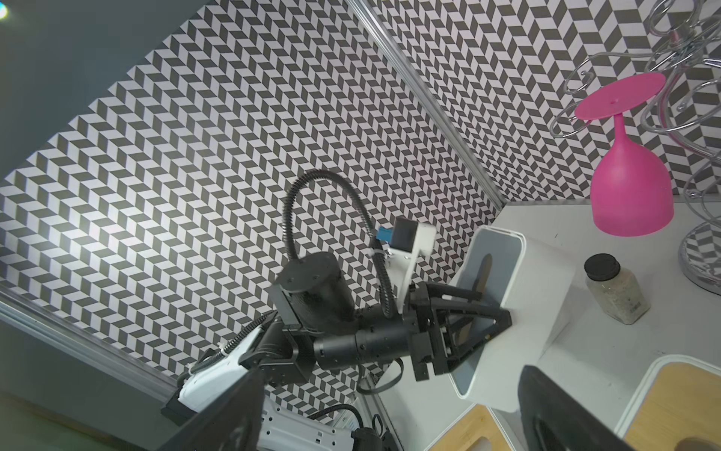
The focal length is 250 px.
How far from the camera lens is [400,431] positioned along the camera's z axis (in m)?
0.595

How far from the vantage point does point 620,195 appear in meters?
0.312

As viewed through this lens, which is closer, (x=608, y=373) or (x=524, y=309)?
(x=524, y=309)

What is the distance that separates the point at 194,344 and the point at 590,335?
0.850m

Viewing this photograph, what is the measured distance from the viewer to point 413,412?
601mm

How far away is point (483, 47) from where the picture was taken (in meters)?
0.529

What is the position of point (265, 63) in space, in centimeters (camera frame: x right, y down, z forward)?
(-27.0, -39.2, 62.4)

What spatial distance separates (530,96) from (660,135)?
0.224 m

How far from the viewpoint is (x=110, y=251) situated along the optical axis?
1.850ft

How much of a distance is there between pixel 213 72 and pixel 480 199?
2.745 ft

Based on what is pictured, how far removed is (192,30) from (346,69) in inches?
14.06

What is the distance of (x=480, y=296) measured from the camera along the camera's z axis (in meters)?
0.298

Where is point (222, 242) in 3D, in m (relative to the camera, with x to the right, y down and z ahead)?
(-0.384, 0.023, 0.635)

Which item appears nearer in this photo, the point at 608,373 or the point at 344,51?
the point at 608,373

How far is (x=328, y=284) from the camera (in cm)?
23.9

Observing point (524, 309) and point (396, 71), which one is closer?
point (524, 309)

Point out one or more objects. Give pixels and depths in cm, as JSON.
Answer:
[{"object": "pink goblet", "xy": [632, 188], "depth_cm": 30.5}, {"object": "small dark-capped jar", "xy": [616, 289], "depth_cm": 36.8}]

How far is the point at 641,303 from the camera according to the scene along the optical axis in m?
0.385
